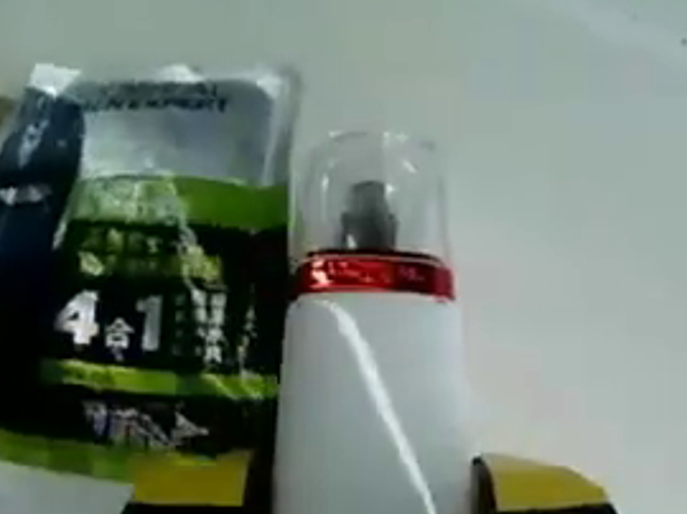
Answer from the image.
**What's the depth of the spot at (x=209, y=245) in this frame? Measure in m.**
0.161 m

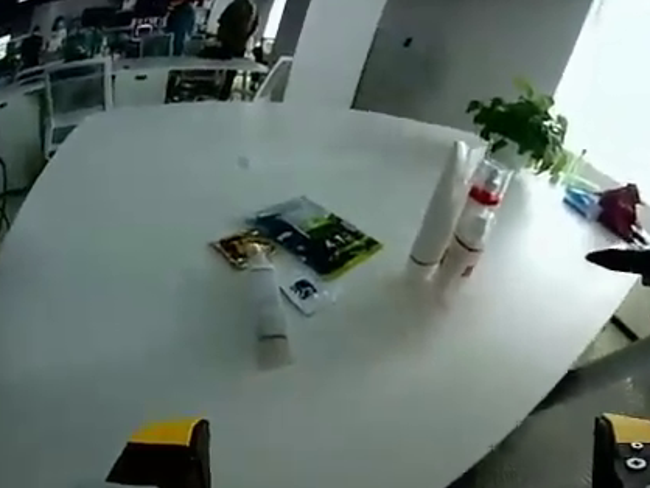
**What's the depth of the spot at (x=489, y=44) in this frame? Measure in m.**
2.297 m

